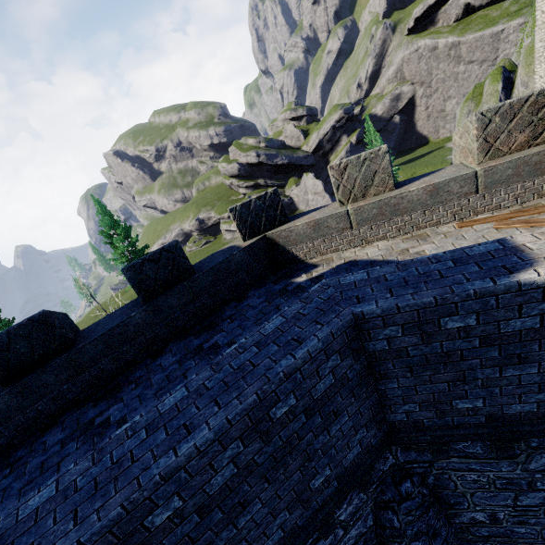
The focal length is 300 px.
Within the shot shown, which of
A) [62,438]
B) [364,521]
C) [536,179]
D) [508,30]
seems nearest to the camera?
[62,438]

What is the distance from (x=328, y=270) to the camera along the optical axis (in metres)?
7.05

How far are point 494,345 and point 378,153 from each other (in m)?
4.71

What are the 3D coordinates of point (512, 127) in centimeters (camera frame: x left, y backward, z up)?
(-482, -607, 292)

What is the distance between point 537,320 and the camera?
3373 mm

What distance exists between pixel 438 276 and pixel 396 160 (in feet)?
212

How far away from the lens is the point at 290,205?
59.8 metres

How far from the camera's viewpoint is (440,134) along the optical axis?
59559mm

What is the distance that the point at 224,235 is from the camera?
195 ft

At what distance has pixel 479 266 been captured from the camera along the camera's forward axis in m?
3.59

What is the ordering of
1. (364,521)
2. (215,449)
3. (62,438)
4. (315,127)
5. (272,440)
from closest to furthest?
(215,449)
(272,440)
(62,438)
(364,521)
(315,127)

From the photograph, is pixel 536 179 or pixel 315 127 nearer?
pixel 536 179

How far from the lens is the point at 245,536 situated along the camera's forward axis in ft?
11.3

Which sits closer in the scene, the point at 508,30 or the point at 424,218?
the point at 424,218

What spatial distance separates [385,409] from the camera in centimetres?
450

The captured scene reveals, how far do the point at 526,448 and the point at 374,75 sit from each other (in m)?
82.0

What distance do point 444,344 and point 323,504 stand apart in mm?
2833

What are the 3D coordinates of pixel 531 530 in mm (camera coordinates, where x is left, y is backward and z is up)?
(-5585, -6291, -5575)

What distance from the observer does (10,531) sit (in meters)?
2.72

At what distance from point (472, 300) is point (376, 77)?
8265 cm

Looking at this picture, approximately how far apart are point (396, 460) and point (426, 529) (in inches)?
65.6

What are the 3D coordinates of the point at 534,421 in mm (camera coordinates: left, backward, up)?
(-3661, -4117, -2088)

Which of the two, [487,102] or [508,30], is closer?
[487,102]
